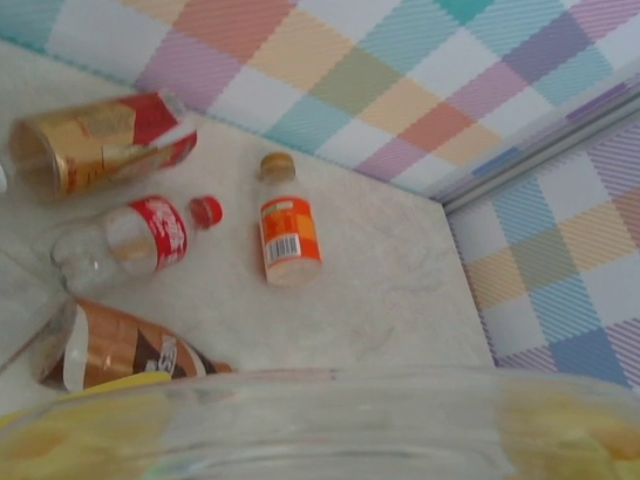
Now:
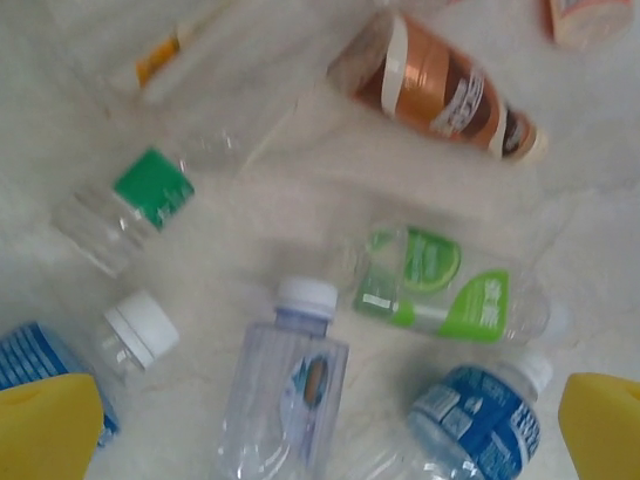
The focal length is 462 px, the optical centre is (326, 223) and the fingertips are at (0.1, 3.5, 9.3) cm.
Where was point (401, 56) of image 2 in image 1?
[82, 346]
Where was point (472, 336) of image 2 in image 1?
out of view
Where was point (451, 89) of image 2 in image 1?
[140, 367]
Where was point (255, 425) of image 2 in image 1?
out of view
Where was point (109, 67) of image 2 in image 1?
out of view
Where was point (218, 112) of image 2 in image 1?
out of view
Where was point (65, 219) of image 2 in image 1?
out of view
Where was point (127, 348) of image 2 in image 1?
out of view
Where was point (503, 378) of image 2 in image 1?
out of view
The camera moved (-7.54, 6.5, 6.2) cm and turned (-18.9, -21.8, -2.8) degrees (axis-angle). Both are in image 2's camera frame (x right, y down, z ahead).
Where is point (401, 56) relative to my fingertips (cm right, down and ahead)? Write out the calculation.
In image 1: (82, 346)
Lens distortion: small
Corrected for the turn = (82, 346) rotated by (18.9, 21.8, 2.8) degrees = (280, 178)
Disparity in y = 178 − 56 = 122 px
Pixels from centre = 178 − 223 = -45 px
Depth = (focal length × move down − pixels from centre × move ahead) ÷ disparity = (462 × 6.5 − (-45) × 6.2) ÷ 122 = (3003 − (-279)) ÷ 122 = 3282 ÷ 122 = 26.9 cm
Right of the camera = (x − centre x) × depth ÷ focal length = (401 − 326) × 26.9 ÷ 462 = 4.4 cm
Down from the camera = (y − centre y) × depth ÷ focal length = (56 − 223) × 26.9 ÷ 462 = -9.7 cm
Offset = (right, down, depth) − fingertips = (4.4, -9.7, 26.9) − (0.1, 3.5, 9.3) = (4.3, -13.2, 17.6) cm
Between the fingers? no
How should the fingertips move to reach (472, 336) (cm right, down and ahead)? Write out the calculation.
In image 1: out of view, so can't triangulate
Depth by eye ≈ 26.3 cm
Right of the camera = (x − centre x) × depth ÷ focal length = (472 − 326) × 26.3 ÷ 462 = 8.3 cm
Down from the camera = (y − centre y) × depth ÷ focal length = (336 − 223) × 26.3 ÷ 462 = 6.4 cm
Offset = (right, down, depth) − fingertips = (8.3, 6.4, 26.3) − (0.1, 3.5, 9.3) = (8.2, 2.9, 17.0) cm
Between the fingers? no
